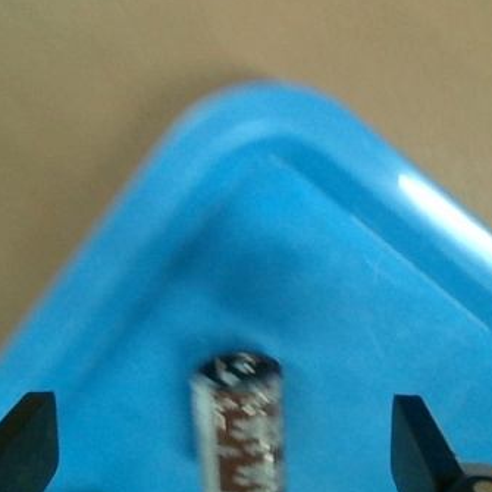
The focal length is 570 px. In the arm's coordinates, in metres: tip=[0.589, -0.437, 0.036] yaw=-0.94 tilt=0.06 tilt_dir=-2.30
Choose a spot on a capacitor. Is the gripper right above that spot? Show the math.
Capacitor: at (237, 386)
Where the gripper would land: (227, 398)
Error right in the image ≈ 0.003 m
Error up in the image ≈ 0.003 m
Image right, in the arm's axes = (cos(yaw), sin(yaw)) = (cos(-0.94), sin(-0.94)) = (0.590, -0.808)
Image up, in the arm's axes = (-sin(yaw), cos(yaw)) = (0.808, 0.590)
Move = error right · image right + error up · image up = 0.003 · (0.590, -0.808) + 0.003 · (0.808, 0.590) = (0.004, -0.001) m
Goal = tip + move = (0.589, -0.437) + (0.004, -0.001) = (0.593, -0.438) m
Distance to move = √(0.004² + (-0.001)²) = 0.004 m
Lined up (within 0.02 m)? 0.004 < 0.02, so yes
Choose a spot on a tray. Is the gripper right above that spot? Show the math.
Tray: at (273, 232)
Where the gripper would land: (227, 398)
Error right in the image ≈ 0.017 m
Error up in the image ≈ 0.048 m
Image right, in the arm's axes = (cos(yaw), sin(yaw)) = (cos(-0.94), sin(-0.94)) = (0.590, -0.808)
Image up, in the arm's axes = (-sin(yaw), cos(yaw)) = (0.808, 0.590)
Move = error right · image right + error up · image up = 0.017 · (0.590, -0.808) + 0.048 · (0.808, 0.590) = (0.049, 0.015) m
Goal = tip + move = (0.589, -0.437) + (0.049, 0.015) = (0.638, -0.422) m
Distance to move = √(0.049² + 0.015²) = 0.051 m
Lined up (within 0.02 m)? 0.051 ≥ 0.02, so no
